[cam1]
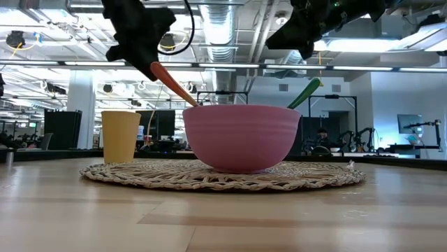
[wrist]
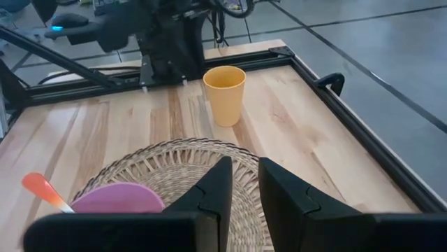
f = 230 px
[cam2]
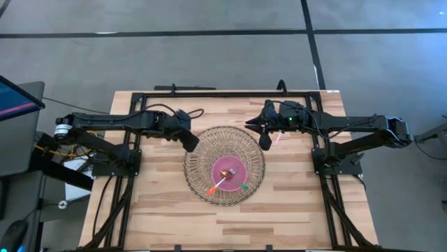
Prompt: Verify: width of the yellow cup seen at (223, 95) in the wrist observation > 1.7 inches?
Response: Yes.

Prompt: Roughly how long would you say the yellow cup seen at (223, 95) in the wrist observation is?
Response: Estimated 4.8 inches.

